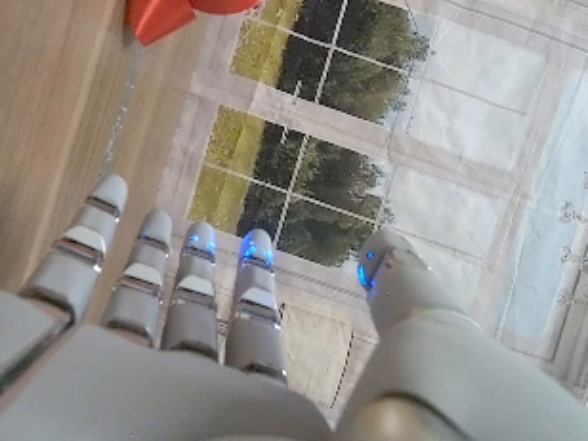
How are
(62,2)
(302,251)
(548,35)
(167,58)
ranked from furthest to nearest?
(548,35) > (302,251) > (167,58) > (62,2)

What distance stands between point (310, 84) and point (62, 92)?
0.438 m

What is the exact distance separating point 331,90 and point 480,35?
0.217 meters

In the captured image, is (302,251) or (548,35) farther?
(548,35)

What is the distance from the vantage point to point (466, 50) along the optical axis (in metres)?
0.644

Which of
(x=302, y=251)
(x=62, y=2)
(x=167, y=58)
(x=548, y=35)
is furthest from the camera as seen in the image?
(x=548, y=35)

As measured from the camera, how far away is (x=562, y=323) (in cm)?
66.8

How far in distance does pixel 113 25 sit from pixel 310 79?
15.18 inches

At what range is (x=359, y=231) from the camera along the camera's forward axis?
61.7 centimetres

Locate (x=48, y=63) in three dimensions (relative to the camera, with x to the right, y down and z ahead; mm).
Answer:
(-114, -67, 186)

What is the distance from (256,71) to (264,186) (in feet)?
0.476

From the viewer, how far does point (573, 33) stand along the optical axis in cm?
66.9

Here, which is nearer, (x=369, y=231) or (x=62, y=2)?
(x=62, y=2)

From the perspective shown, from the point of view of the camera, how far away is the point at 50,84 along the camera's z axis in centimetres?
19.3

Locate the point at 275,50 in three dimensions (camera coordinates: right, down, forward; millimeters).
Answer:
(-30, -214, 601)

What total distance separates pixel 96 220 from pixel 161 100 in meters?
0.326

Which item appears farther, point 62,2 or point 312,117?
point 312,117

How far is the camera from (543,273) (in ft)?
2.177

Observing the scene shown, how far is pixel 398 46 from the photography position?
2.064 feet

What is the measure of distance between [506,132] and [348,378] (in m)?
0.389

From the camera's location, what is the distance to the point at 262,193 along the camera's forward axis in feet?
1.950

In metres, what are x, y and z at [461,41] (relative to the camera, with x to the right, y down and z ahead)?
(0.222, -0.226, 0.642)

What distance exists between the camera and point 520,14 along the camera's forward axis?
656mm
